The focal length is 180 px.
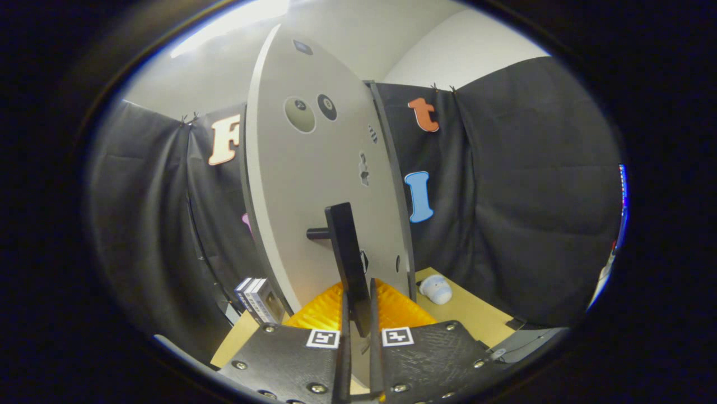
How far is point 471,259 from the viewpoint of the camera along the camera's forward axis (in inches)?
39.33

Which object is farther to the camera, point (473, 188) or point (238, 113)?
point (473, 188)

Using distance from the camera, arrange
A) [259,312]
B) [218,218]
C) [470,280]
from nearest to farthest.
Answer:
[259,312] < [218,218] < [470,280]

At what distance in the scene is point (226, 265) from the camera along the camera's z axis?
0.747 m

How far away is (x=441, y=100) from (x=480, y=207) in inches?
31.49

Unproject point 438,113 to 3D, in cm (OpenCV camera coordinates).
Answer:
(45.6, -65.9, 88.8)

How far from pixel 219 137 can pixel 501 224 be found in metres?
1.595

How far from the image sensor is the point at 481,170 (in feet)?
2.884

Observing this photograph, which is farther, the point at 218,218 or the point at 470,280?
the point at 470,280

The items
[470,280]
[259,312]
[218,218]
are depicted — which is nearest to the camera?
[259,312]

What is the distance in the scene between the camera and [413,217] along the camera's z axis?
3.002 feet

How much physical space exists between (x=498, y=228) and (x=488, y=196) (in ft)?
0.702

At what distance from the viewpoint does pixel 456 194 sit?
0.920 metres

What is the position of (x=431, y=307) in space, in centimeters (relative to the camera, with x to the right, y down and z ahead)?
(27.0, 44.2, 58.7)

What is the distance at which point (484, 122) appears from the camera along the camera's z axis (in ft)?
2.521

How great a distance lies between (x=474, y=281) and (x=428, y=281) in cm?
60.6

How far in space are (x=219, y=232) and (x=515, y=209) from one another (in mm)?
1532

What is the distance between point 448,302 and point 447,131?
1.010 m

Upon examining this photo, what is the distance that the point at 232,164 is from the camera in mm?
716

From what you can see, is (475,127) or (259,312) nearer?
(259,312)

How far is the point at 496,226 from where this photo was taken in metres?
0.827

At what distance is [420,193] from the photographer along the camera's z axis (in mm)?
906

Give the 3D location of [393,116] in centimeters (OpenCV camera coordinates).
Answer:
(16.6, -56.0, 84.4)
